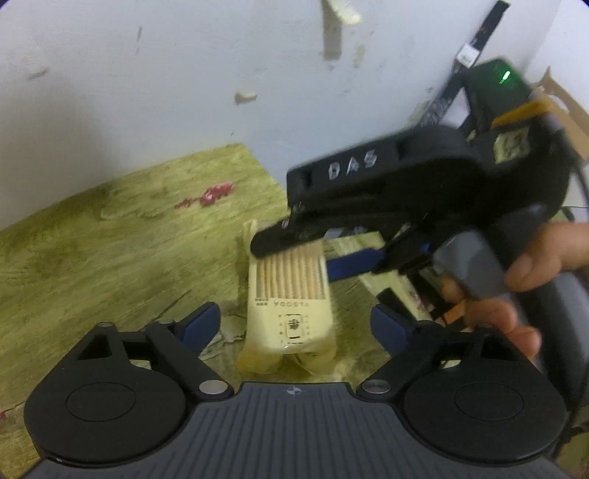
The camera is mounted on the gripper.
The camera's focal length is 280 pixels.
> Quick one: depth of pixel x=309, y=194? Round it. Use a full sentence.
Pixel x=309, y=194 appears at a camera distance of 4 in.
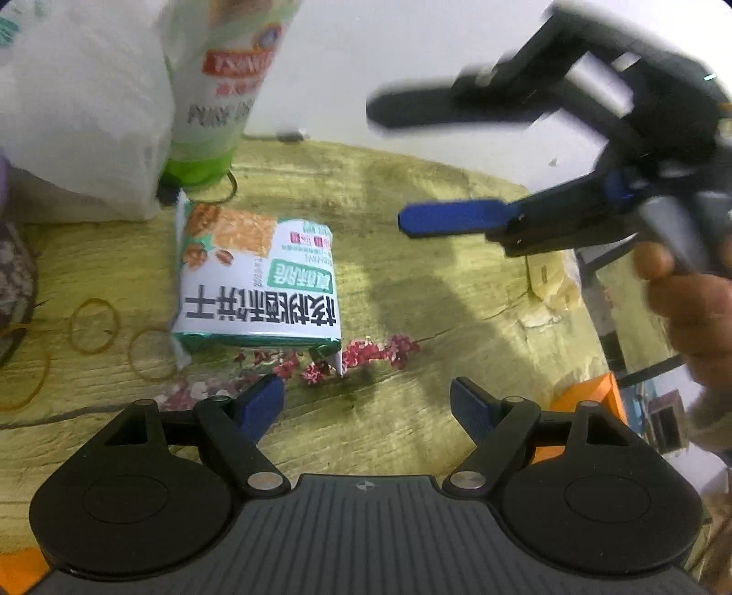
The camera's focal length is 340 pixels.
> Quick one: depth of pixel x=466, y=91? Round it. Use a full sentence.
Pixel x=466, y=91 appears at a camera distance of 3 in.
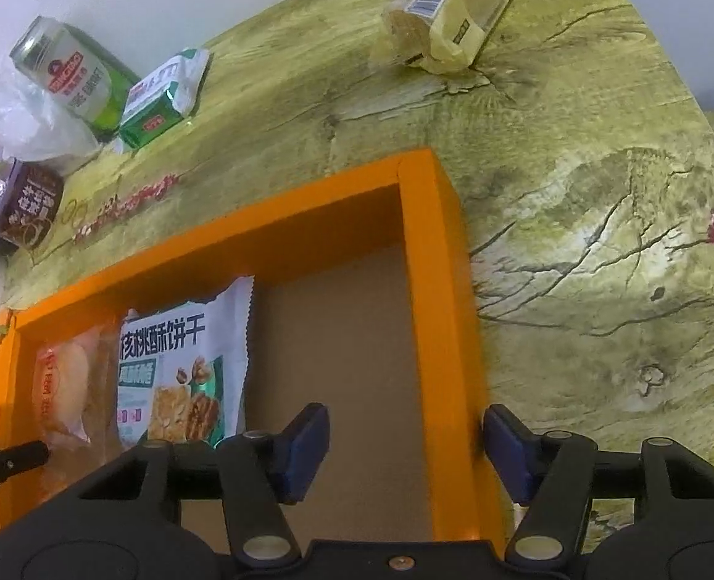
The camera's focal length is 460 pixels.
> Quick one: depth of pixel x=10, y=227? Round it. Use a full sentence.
Pixel x=10, y=227 appears at a camera distance of 17 in.
